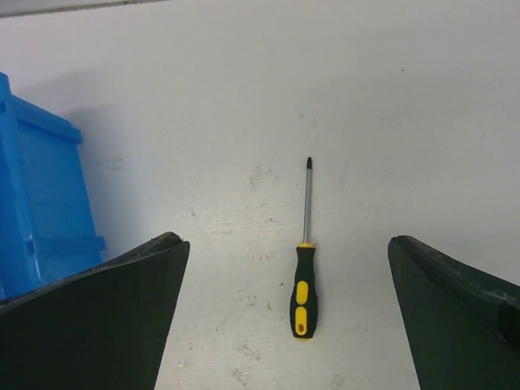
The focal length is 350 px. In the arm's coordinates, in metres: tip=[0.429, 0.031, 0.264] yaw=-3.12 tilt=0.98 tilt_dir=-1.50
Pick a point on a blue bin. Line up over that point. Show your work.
Blue bin: at (26, 241)
Where the gripper would land: (306, 233)
Error right in the picture ≈ -0.246 m
Error up in the picture ≈ -0.006 m
Picture right, in the arm's axes = (cos(yaw), sin(yaw)) = (cos(-3.12), sin(-3.12)) = (-1.000, -0.022)
Picture up, in the arm's axes = (-sin(yaw), cos(yaw)) = (0.022, -1.000)
Move = error right × picture right + error up × picture up = -0.246 × (-1.000, -0.022) + (-0.006) × (0.022, -1.000) = (0.246, 0.011) m
Target = tip + move = (0.429, 0.031) + (0.246, 0.011) = (0.675, 0.042) m
Length of the move = √(0.246² + 0.011²) = 0.246 m
Lined up before the move (within 0.02 m)? 0.246 ≥ 0.02, so no
